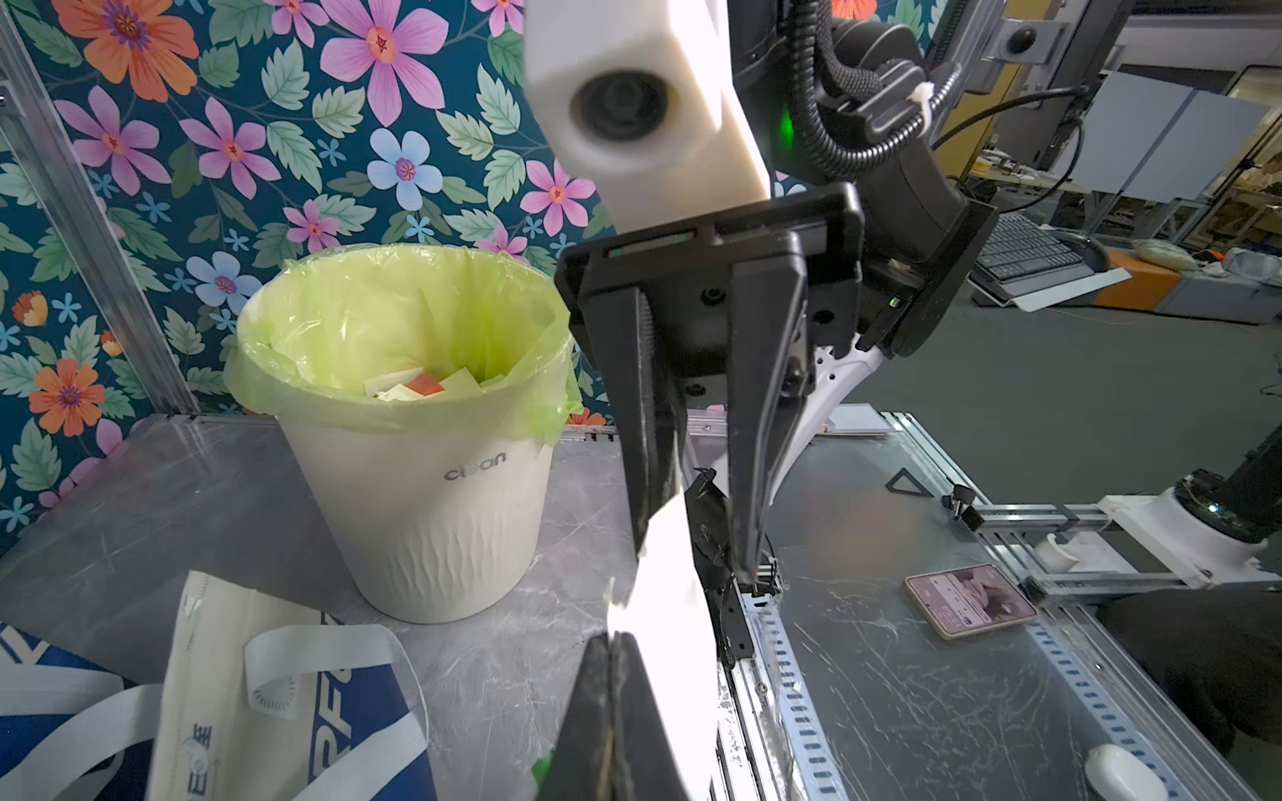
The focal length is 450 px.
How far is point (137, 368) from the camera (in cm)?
62.9
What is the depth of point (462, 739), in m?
0.41
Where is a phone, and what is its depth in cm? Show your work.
Location: (972, 599)
Opposite edges: (965, 567), (977, 633)
Size in pixels = √((977 - 965)² + (633 - 567)²) = 67 px
True size ≈ 9.1 cm
Distance from the camera = focal length × true size / size in pixels = 450 × 9.1 / 67 = 61.1 cm
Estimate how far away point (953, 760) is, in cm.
45.8
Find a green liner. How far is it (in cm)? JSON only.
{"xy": [416, 312], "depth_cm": 50.8}
